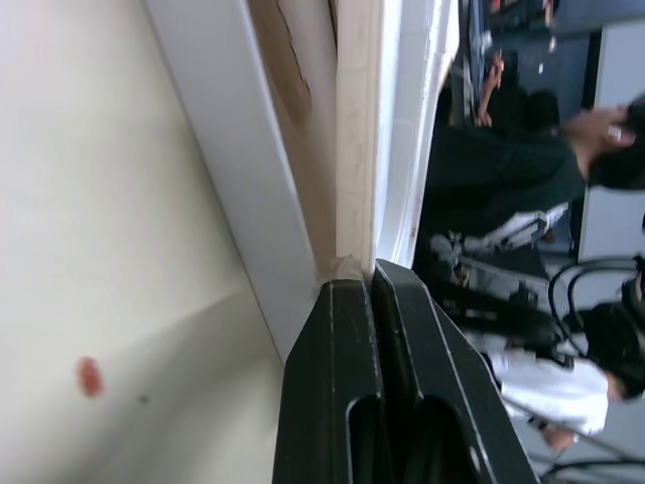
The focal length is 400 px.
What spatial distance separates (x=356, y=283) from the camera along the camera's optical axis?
7.6 cm

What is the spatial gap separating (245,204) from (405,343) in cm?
5.8

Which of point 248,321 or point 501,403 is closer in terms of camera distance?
point 501,403

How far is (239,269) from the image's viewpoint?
111mm

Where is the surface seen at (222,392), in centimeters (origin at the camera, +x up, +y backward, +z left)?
(-3.7, -9.9, 2.5)

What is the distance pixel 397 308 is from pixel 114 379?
57 millimetres

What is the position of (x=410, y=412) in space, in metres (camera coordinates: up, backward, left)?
(-0.025, -0.058, -0.013)

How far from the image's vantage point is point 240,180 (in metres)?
0.101

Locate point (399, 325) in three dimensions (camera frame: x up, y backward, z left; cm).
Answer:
(-1.4, -6.8, -1.3)

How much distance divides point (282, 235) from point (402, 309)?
0.042 m

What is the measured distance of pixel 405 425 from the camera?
0.060 m

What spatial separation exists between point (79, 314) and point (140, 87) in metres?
0.051

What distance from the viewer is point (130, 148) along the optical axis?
87 mm

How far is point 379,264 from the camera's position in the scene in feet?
0.276

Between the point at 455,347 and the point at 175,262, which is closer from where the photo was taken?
the point at 455,347

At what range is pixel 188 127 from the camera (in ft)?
0.326

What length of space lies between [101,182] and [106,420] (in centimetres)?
4.7

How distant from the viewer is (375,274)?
0.082 metres

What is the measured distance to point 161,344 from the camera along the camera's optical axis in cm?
8.7

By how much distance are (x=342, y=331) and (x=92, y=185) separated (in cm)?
5.8
